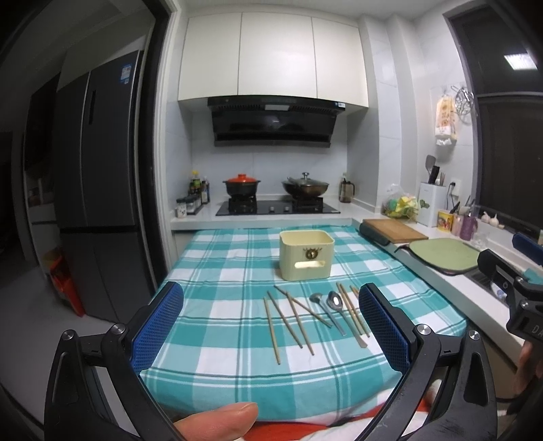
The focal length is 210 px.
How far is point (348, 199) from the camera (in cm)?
156.2
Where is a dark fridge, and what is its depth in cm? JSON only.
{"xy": [98, 190], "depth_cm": 90.7}
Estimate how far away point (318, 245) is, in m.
0.60
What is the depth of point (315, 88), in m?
1.09
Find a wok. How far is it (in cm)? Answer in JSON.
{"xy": [305, 187], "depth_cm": 124.8}
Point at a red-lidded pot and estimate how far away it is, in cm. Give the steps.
Location: (241, 185)
Opposite edges: (225, 184), (257, 187)
Span in pixels = sqrt((257 - 225)^2 + (187 - 184)^2) = 32 px
True span ≈ 20.5 cm
Distance from the camera = focal length * true span / span in pixels = 210 * 20.5 / 32 = 134.5 cm
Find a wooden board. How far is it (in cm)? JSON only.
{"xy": [394, 231], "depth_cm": 82.8}
